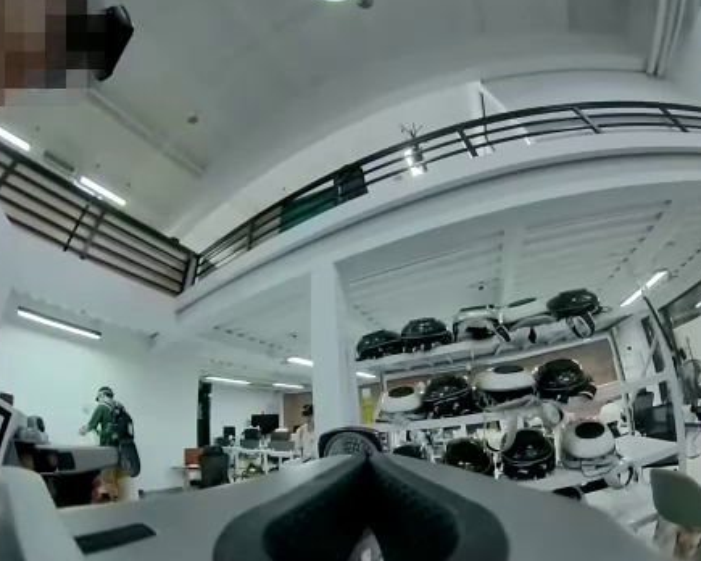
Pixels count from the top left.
Of the point at [342, 300] and the point at [197, 160], the camera is closer to the point at [342, 300].
From the viewpoint of this photo, the point at [456, 221] is 159 centimetres away.
The distance separating the point at [342, 300] and the point at [456, 221] is roughly 100 centimetres.
